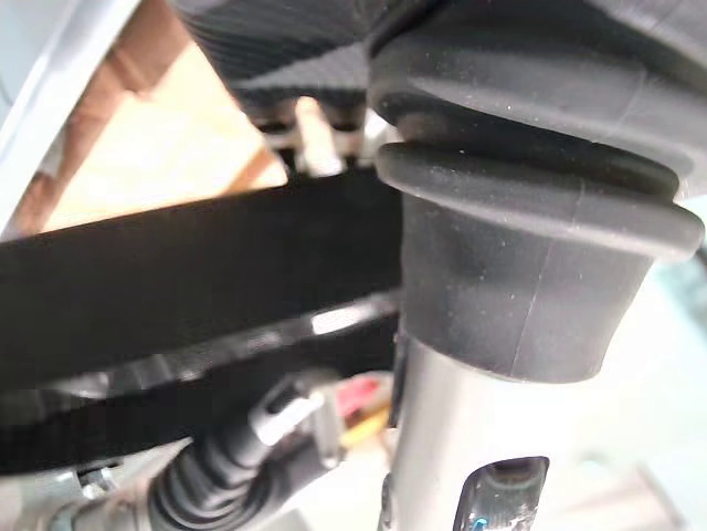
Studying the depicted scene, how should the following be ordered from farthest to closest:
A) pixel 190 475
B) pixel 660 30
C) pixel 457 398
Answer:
pixel 190 475 → pixel 457 398 → pixel 660 30

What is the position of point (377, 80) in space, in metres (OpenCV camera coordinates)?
(0.003, -0.036, 0.063)

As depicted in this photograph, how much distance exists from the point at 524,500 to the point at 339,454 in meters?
0.12

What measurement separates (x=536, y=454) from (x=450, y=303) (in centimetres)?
4.2

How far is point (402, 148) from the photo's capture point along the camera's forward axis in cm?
6.2

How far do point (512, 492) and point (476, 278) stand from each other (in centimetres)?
5.1

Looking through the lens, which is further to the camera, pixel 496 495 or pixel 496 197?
pixel 496 495

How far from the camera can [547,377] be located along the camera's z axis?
67 millimetres

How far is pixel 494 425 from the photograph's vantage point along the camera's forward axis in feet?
0.24

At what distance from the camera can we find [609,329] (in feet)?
0.22

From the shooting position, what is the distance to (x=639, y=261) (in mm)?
59

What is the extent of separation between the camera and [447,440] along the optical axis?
0.247 ft

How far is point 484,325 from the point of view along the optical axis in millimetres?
65

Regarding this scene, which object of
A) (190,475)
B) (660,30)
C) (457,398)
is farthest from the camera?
(190,475)

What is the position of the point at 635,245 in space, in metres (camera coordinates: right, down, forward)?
(0.045, -0.005, 0.056)

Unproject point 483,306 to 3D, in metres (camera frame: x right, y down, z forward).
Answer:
(0.023, 0.006, 0.063)

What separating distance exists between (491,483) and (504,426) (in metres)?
0.01

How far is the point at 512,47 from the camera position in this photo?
4.9 cm

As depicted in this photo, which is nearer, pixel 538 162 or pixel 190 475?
pixel 538 162

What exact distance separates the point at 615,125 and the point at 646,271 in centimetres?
2.9

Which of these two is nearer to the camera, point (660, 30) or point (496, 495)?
point (660, 30)

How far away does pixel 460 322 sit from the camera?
2.61 inches

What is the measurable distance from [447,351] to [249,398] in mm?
130
